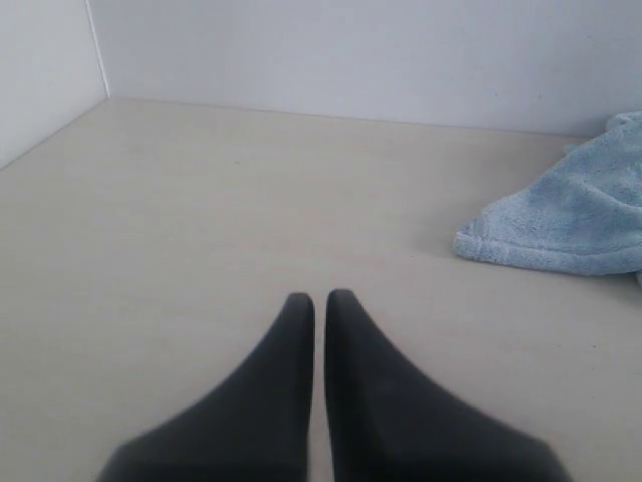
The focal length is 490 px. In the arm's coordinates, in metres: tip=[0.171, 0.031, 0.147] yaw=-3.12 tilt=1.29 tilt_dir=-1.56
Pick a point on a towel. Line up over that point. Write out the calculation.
Towel: at (567, 215)
Going straight down, the gripper lands: below the image
Error right in the image ≈ 0.230 m
Error up in the image ≈ 0.290 m
Image right, in the arm's axes = (cos(yaw), sin(yaw)) = (cos(-3.12), sin(-3.12)) = (-1.000, -0.022)
Image up, in the arm's axes = (-sin(yaw), cos(yaw)) = (0.022, -1.000)
Move = error right × image right + error up × image up = 0.230 × (-1.000, -0.022) + 0.290 × (0.022, -1.000) = (-0.224, -0.295) m
Goal = tip + move = (0.171, 0.031) + (-0.224, -0.295) = (-0.053, -0.264) m
Distance to move = √((-0.224)² + (-0.295)²) = 0.370 m
Lined up to begin with (within 0.02 m)? 0.370 ≥ 0.02, so no
